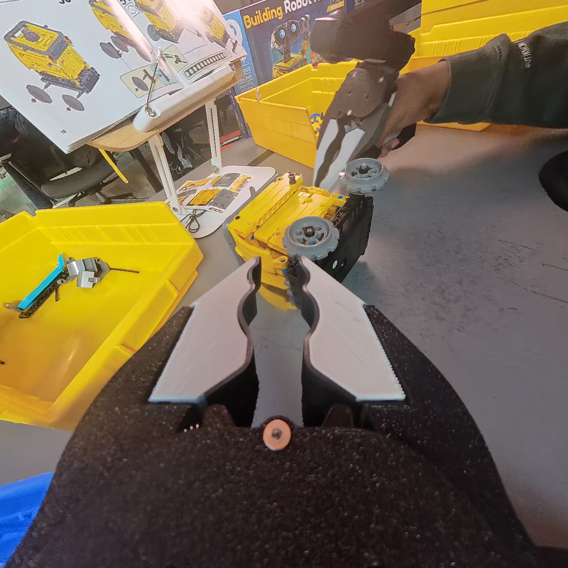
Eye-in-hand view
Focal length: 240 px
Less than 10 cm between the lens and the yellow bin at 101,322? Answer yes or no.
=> no
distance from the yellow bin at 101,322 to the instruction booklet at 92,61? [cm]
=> 28.4 cm
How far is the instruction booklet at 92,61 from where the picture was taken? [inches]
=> 9.6 in
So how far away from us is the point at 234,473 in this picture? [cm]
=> 4.6 cm
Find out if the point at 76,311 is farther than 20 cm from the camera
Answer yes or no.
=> yes
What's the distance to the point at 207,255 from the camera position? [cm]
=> 35.2 cm
